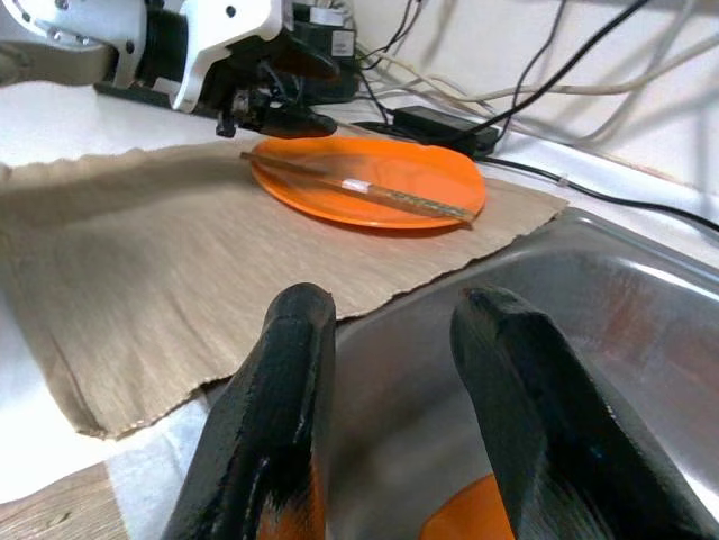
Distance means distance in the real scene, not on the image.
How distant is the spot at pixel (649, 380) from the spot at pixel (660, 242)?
12.3 cm
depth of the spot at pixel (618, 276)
38.1 cm
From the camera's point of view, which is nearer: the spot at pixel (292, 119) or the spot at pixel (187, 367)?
the spot at pixel (187, 367)
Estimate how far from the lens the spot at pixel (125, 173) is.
39.7 cm
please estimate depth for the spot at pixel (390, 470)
35.2 cm
